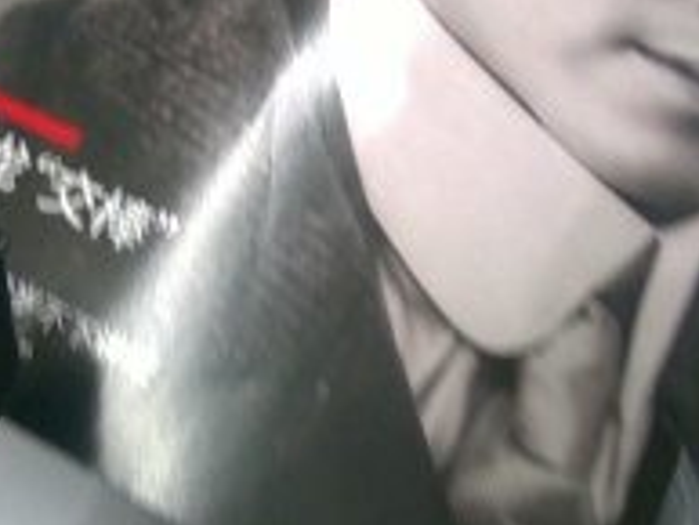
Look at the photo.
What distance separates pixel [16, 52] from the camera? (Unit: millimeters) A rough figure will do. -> 131 mm
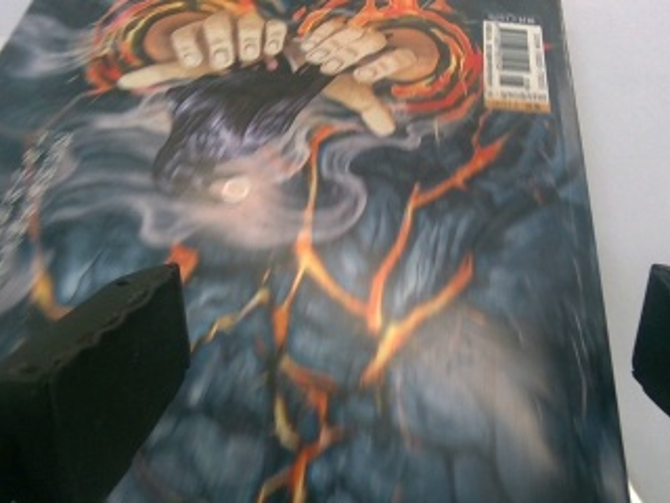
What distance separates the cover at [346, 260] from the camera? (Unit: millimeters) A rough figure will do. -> 104 mm
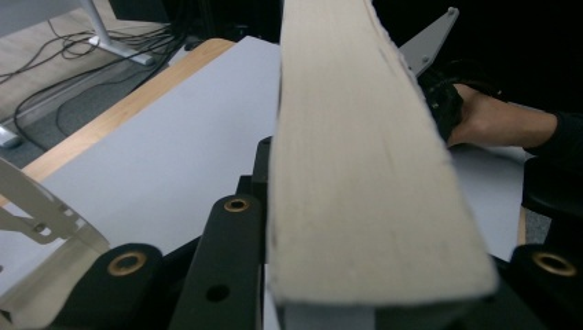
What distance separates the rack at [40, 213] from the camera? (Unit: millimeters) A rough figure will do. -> 269 mm
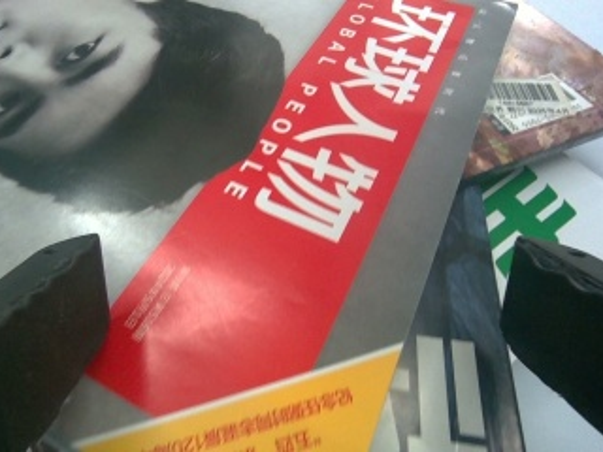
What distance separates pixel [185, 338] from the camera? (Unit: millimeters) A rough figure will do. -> 82 mm
